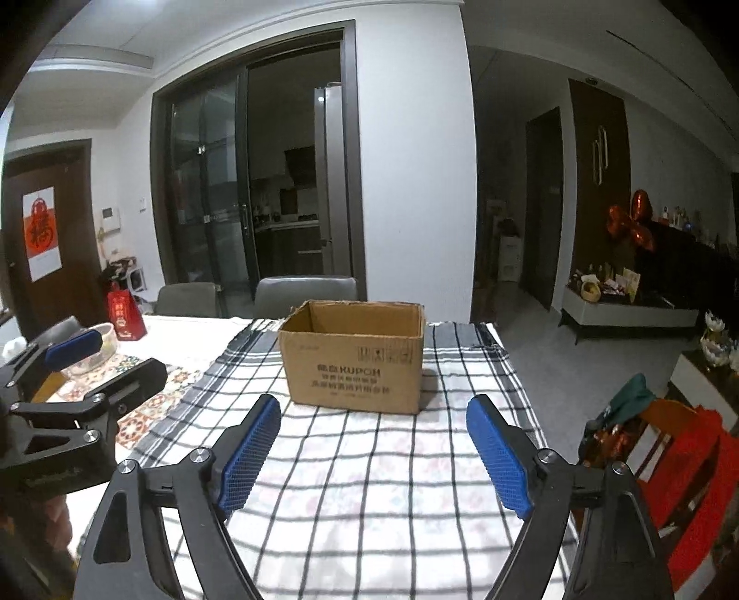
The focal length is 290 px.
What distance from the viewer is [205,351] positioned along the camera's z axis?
0.68 meters

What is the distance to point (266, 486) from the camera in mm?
332

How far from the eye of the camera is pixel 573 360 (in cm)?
175.3

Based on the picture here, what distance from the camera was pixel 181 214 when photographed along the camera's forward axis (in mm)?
1632

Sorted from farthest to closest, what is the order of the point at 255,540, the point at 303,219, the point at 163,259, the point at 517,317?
1. the point at 303,219
2. the point at 517,317
3. the point at 163,259
4. the point at 255,540

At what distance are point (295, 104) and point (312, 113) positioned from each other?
0.955ft

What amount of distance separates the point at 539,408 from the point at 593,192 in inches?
72.69

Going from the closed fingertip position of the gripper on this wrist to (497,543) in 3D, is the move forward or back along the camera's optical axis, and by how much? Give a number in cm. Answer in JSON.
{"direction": "forward", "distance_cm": 10.8}

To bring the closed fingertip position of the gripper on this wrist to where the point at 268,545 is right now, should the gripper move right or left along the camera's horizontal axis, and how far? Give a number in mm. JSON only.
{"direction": "left", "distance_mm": 130}

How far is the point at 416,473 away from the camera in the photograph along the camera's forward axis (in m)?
0.36

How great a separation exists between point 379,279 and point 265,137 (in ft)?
10.11

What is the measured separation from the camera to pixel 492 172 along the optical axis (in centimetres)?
306.3

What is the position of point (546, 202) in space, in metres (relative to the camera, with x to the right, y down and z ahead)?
(1.824, -1.226, 2.438)

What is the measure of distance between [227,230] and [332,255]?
0.74 m

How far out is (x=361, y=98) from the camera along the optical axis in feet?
3.75

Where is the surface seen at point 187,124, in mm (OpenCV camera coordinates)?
(-1315, -1365, 1335)

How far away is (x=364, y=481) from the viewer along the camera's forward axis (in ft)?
1.15

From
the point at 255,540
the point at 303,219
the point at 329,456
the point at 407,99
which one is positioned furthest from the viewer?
the point at 303,219

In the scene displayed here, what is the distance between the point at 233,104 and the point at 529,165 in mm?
3109

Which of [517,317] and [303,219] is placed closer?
[517,317]

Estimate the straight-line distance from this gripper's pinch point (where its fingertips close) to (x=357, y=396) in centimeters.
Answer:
35.0

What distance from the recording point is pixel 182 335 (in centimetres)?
77.7

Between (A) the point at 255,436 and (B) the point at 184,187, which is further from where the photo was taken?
(B) the point at 184,187

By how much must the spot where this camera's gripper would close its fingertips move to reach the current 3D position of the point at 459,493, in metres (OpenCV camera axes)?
(0.114, 0.199, 0.188)

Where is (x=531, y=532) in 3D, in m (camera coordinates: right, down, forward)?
(0.041, 0.056, 0.050)

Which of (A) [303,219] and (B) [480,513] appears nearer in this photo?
(B) [480,513]

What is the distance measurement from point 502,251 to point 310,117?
2.98m
